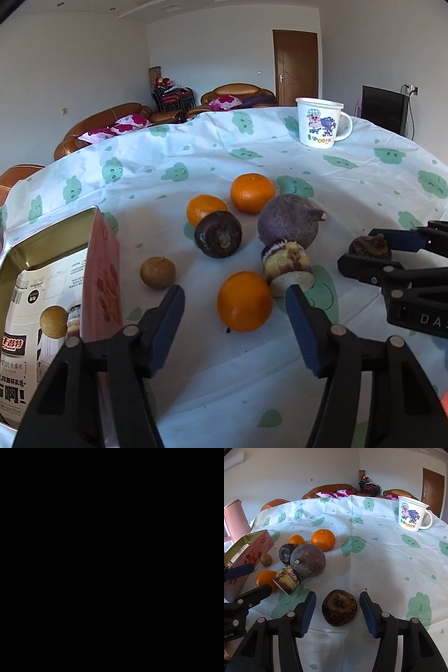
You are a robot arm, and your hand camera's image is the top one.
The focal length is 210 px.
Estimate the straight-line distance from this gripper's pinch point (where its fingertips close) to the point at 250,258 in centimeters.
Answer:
4.9

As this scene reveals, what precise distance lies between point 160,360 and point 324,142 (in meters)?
0.433

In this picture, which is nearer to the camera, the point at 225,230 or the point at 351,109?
the point at 225,230

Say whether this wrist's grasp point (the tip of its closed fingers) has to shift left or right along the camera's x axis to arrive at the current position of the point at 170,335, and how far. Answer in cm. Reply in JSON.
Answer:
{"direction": "left", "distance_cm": 3.1}

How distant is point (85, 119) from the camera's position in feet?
7.062

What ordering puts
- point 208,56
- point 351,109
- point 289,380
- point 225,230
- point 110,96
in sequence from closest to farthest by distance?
point 289,380 < point 225,230 < point 351,109 < point 110,96 < point 208,56

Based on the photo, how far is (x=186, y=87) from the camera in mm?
3714

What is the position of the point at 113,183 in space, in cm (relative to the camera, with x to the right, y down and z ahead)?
(-19.3, -7.2, 32.8)

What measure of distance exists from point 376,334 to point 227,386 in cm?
10.5

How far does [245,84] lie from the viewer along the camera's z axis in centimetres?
331.9

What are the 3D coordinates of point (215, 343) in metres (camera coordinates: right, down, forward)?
(-0.006, 0.076, 0.118)

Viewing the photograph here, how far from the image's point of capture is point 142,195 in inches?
11.05

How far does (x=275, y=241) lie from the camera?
142 millimetres

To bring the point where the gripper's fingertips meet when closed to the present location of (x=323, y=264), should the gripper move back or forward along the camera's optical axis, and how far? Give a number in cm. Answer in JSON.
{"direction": "forward", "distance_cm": 3.0}

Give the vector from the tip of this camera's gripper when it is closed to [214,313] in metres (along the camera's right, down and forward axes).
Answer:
(-0.013, 0.020, 0.008)

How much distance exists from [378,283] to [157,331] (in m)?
0.131

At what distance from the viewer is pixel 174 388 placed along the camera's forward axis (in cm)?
9.5

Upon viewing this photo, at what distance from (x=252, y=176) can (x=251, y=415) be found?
20.4 cm

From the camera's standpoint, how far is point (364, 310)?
0.118 meters

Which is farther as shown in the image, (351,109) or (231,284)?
(351,109)

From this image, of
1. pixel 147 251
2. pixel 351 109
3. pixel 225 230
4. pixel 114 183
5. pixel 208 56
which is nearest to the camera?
pixel 225 230

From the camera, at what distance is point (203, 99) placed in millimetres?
3516

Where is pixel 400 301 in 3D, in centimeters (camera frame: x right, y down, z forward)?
(8.5, 3.6, 7.0)

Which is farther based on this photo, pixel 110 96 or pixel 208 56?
pixel 208 56

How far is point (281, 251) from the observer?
0.133 metres

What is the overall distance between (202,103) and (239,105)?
875mm

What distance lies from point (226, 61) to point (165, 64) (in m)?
1.294
